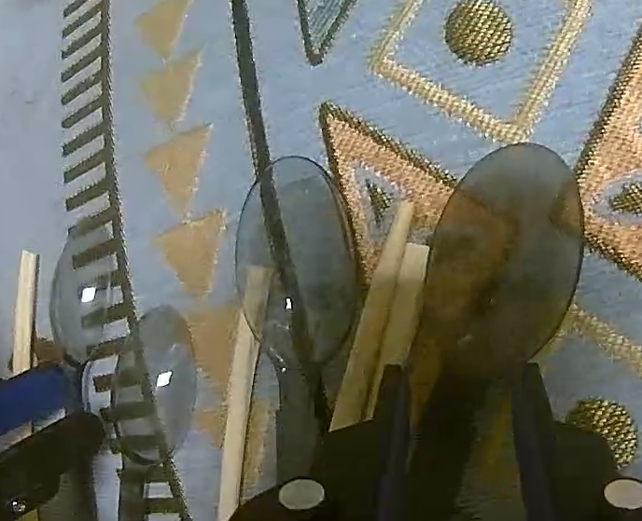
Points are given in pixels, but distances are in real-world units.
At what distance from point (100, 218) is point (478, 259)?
0.434 ft

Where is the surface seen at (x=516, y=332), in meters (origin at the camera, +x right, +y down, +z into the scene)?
(0.044, 0.017, 0.125)

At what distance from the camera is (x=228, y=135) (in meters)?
0.166

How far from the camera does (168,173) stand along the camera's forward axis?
177 mm

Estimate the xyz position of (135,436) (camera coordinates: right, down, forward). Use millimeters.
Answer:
(-65, 58, 181)

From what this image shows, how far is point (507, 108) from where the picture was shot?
12.8 cm

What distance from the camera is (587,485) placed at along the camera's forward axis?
0.078 metres

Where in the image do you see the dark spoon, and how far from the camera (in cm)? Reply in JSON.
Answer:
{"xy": [513, 250], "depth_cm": 12.6}

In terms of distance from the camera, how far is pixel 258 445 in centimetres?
15.7

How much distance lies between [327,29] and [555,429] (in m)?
0.120

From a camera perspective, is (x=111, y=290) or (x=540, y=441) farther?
(x=111, y=290)

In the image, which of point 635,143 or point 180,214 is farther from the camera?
point 180,214

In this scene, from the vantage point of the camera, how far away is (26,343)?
0.210 metres

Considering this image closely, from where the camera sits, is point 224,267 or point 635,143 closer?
point 635,143

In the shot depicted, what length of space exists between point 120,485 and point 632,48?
0.207 metres

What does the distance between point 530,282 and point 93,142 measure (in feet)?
0.522

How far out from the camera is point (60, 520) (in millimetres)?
205

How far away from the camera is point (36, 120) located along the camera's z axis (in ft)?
0.721
